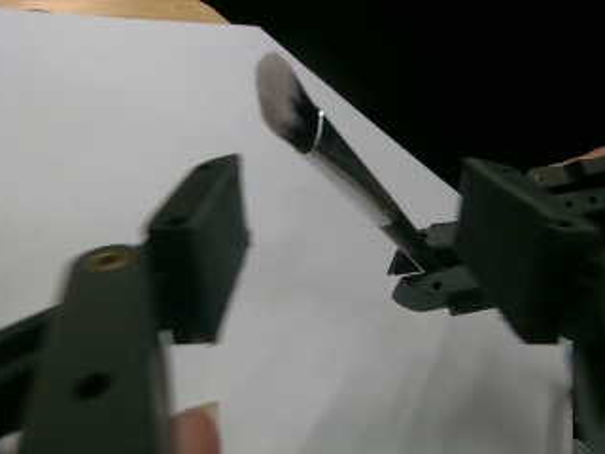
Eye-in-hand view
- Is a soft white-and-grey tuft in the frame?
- yes
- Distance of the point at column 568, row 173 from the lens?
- 16.0 cm.
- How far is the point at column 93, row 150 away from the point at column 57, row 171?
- Just about 2.9 cm.
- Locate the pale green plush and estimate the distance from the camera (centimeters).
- I can't spot any pale green plush.
